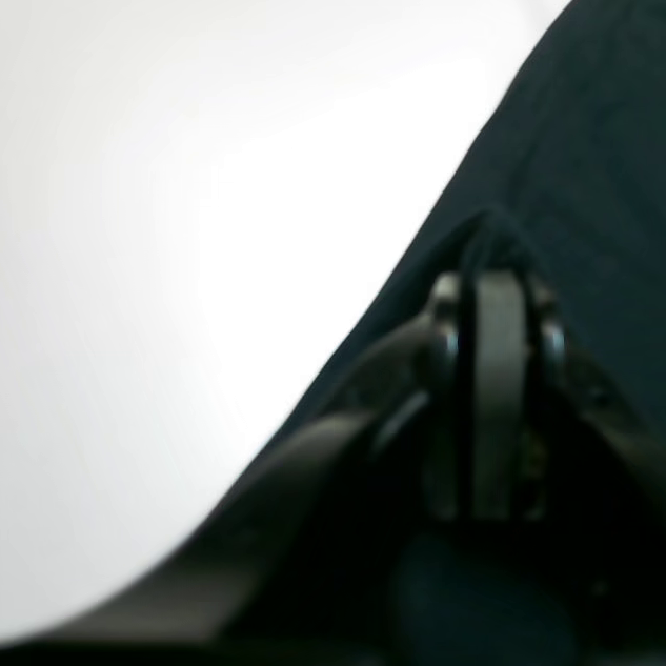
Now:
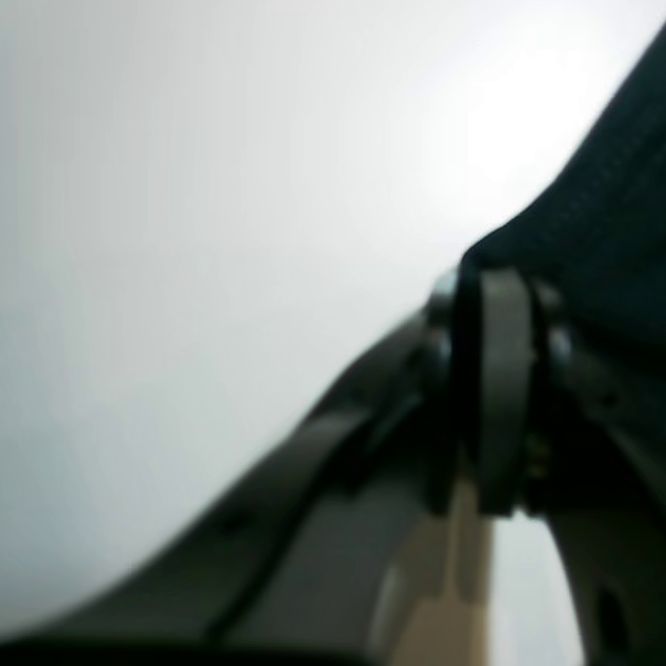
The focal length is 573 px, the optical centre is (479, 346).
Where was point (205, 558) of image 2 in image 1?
on the gripper
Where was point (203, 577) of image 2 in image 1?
on the gripper
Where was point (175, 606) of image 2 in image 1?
on the gripper
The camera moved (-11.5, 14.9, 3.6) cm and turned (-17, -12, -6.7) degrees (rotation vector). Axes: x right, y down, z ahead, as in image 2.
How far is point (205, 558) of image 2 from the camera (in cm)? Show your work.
Match in image 1: it moves with the camera, so can't triangulate
Depth ~ 5.7 cm
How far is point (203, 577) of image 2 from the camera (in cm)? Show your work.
Match in image 1: it moves with the camera, so can't triangulate
Depth ~ 5.5 cm
